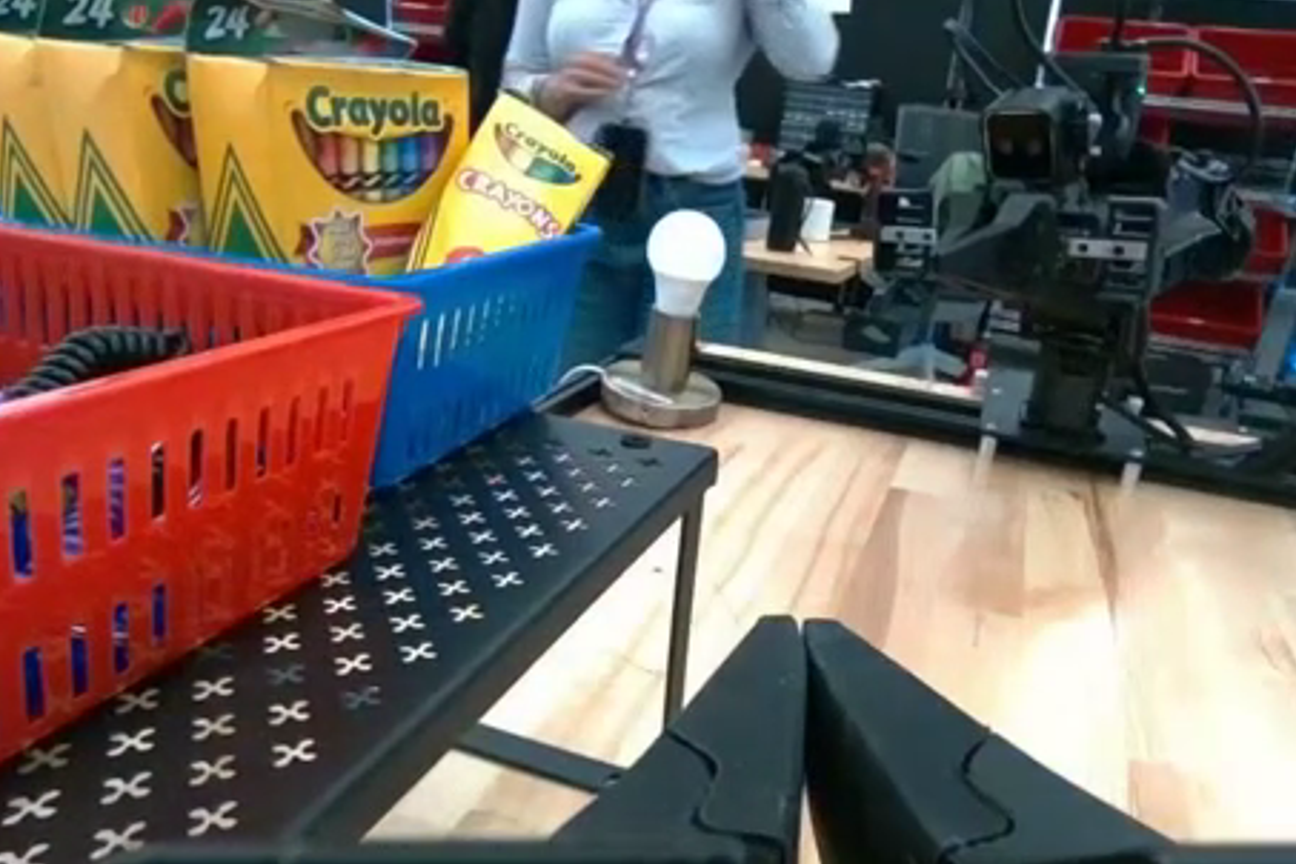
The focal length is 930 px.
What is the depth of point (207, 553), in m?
0.15
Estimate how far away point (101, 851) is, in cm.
12.3
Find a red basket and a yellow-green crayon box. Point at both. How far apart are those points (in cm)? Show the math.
Red basket: at (170, 479), depth ≈ 13.9 cm
Yellow-green crayon box: at (333, 135), depth ≈ 23.0 cm
Offset in the image plane ≈ 9.0 cm
Depth offset = 23.0 − 13.9 = 9.1 cm
Distance = √(offset in the image plane² + depth offset²) = √(9.0² + 9.1²) = 12.8 cm
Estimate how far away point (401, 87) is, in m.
0.25
